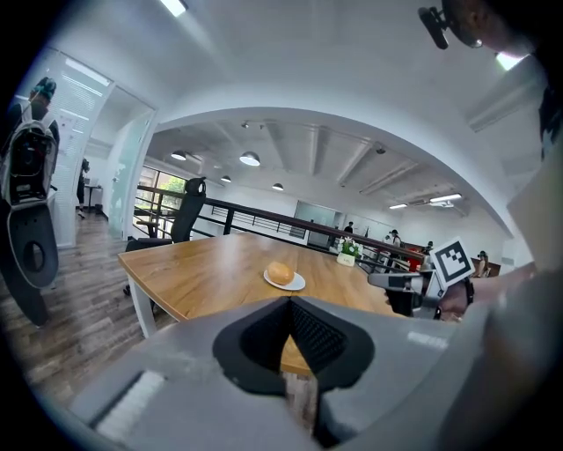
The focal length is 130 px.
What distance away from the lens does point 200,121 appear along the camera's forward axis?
1530 millimetres

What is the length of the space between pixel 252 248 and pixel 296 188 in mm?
5169

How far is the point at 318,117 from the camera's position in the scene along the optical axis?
1.16 m

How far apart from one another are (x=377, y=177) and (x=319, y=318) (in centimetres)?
525.8

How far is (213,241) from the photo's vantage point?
2.180 ft

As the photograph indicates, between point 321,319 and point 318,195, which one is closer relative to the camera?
point 321,319

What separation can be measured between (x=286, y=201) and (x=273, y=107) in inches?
175.75

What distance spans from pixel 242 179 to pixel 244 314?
6492 millimetres

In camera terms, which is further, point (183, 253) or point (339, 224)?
point (339, 224)

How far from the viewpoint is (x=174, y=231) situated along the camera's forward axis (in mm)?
1041

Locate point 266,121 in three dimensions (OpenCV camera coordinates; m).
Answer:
(-0.385, -2.588, 2.712)

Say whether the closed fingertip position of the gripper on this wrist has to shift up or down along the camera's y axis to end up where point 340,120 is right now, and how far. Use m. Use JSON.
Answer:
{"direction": "up", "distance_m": 1.170}

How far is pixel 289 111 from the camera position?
117.5 cm

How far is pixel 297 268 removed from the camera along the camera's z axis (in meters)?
0.61

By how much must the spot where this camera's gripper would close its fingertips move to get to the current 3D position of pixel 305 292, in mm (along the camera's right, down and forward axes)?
(69, 163, 308)

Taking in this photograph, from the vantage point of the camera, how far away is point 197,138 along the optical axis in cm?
359.6

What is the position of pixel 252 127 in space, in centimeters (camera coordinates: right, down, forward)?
(-82.6, -277.3, 311.8)

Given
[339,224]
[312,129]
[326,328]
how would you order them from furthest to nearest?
[339,224] > [312,129] > [326,328]

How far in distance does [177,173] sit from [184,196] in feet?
14.86

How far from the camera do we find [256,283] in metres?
0.40

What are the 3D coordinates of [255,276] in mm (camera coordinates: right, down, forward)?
(-94, 168, 439)

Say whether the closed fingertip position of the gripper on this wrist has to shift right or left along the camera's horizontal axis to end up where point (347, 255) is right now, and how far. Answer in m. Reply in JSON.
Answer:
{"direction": "right", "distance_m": 0.423}

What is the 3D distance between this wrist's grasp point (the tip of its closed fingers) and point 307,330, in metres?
0.04

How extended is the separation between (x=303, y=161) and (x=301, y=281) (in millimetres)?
4888

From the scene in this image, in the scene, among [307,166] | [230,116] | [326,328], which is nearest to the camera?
[326,328]

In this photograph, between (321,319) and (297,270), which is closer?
(321,319)

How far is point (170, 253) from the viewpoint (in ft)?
1.30
